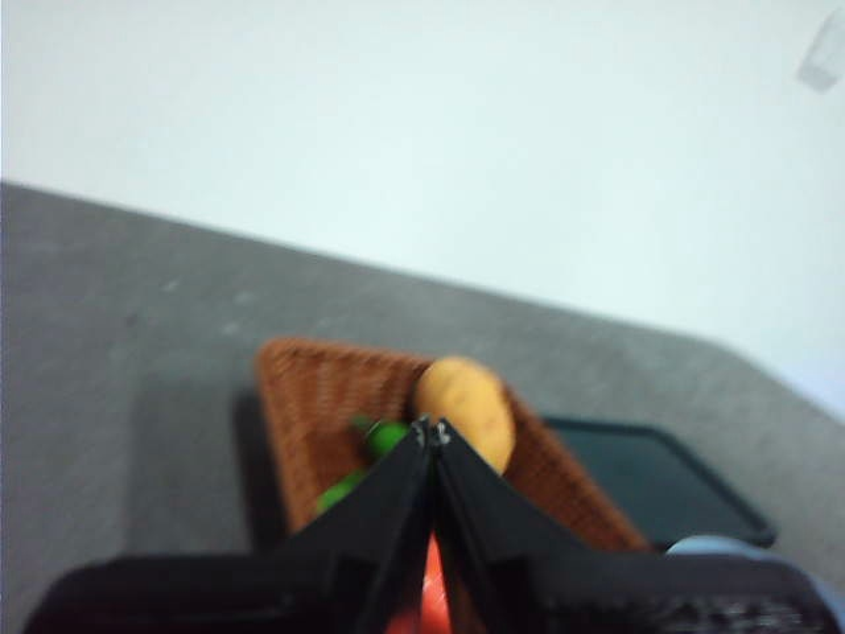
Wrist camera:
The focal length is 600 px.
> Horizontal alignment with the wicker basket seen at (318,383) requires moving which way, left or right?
left
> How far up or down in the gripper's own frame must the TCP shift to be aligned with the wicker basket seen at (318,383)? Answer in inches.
down by 4.4
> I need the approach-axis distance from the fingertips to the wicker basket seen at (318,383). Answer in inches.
9.8
